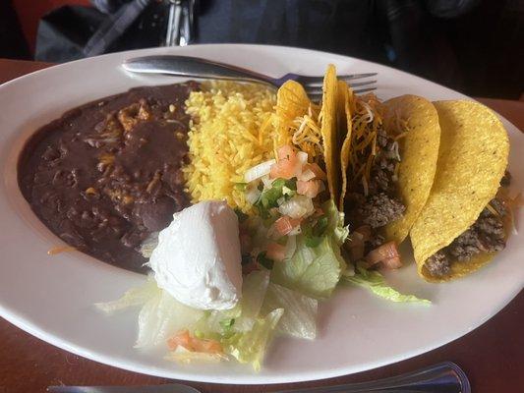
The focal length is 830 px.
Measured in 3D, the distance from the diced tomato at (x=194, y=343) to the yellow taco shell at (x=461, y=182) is 19 cm.
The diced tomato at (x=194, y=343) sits 45 cm from the camera.
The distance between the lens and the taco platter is 50 cm.
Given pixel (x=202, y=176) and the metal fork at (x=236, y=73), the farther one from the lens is the metal fork at (x=236, y=73).
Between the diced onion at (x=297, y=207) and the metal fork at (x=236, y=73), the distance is 19 cm.
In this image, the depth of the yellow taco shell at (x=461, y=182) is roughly 51 cm.
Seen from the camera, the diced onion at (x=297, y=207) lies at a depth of 49 cm.
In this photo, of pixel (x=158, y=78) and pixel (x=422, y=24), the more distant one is pixel (x=422, y=24).
